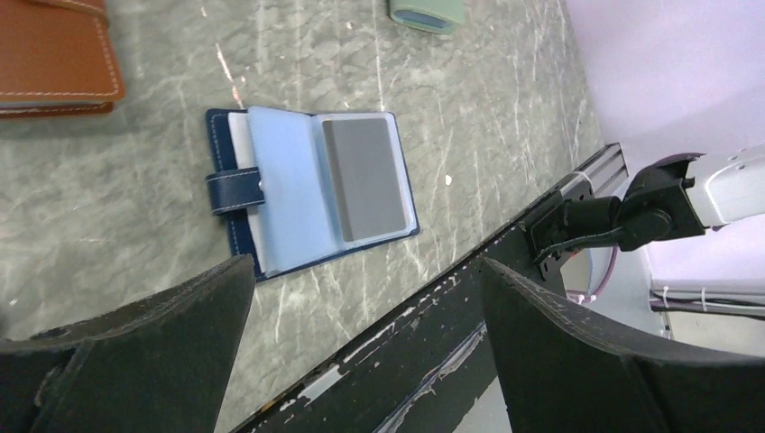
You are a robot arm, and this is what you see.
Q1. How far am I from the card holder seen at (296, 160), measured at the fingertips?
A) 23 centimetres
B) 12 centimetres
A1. B)

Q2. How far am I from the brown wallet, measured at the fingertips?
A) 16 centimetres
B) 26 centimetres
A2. A)

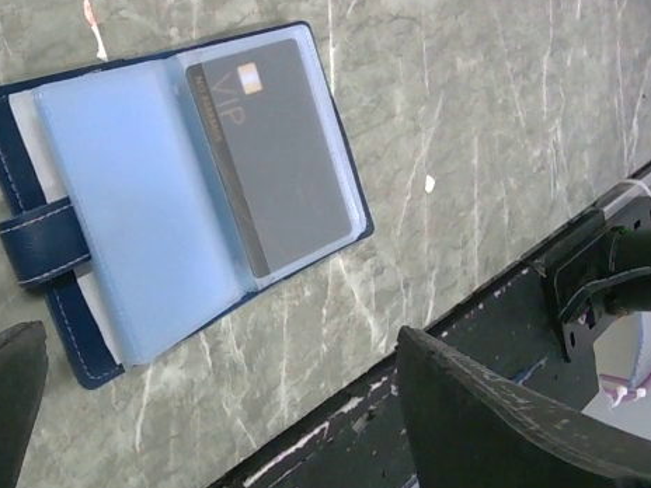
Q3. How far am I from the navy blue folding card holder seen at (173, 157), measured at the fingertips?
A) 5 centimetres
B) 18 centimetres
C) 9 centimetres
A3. C)

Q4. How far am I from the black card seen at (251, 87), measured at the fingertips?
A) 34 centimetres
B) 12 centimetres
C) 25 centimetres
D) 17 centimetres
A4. B)

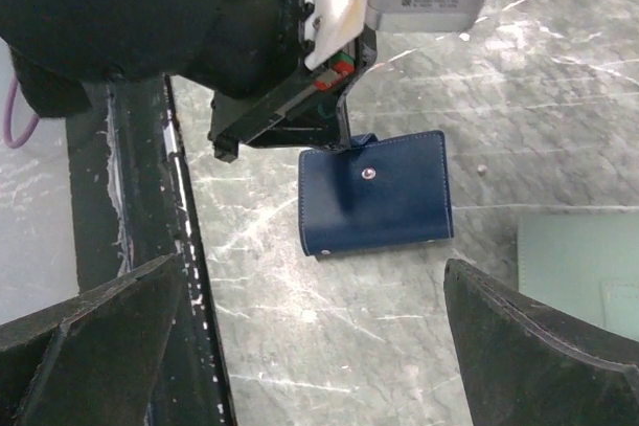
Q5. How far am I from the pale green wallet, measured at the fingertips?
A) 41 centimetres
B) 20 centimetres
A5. B)

